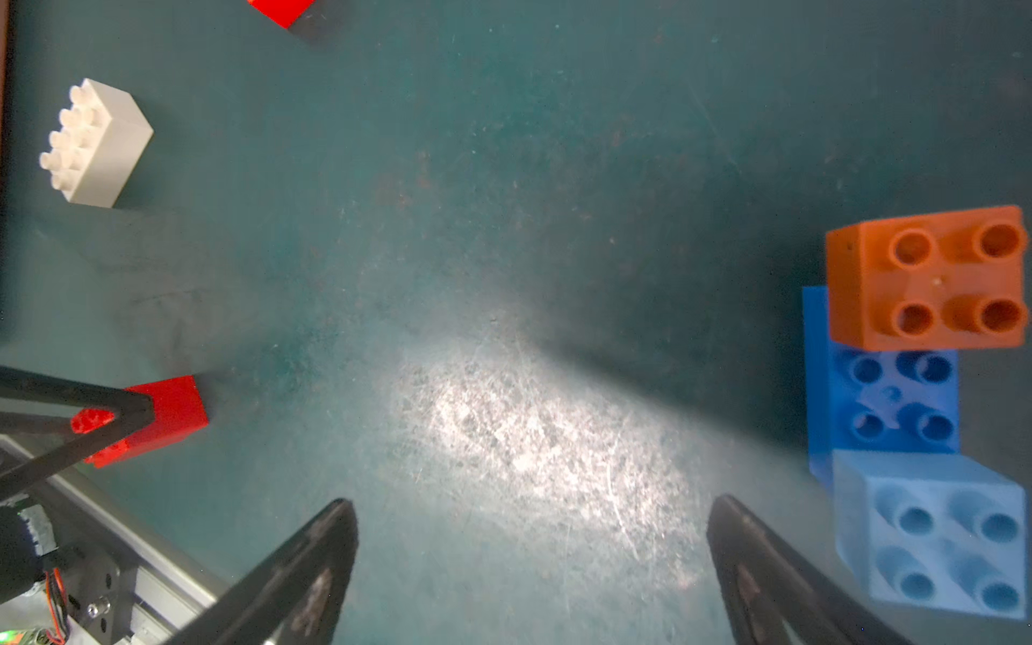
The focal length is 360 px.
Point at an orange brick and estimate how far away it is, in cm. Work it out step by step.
Pixel: (927, 280)
Endpoints: (925, 215), (930, 350)
Size in the image = √((930 - 925)² + (350 - 215)²) = 135 px
Real size ≈ 3.2 cm
Distance from the camera = focal length · real size / size in the image = 360 · 3.2 / 135 = 8.5 cm
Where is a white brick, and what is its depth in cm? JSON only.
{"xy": [98, 145], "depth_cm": 22.0}
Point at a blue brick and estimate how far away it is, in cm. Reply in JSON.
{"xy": [887, 402], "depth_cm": 11.0}
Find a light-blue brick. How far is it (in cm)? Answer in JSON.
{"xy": [938, 536], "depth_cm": 9.4}
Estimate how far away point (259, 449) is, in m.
0.220
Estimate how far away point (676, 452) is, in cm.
14.9
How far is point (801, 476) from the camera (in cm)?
13.7
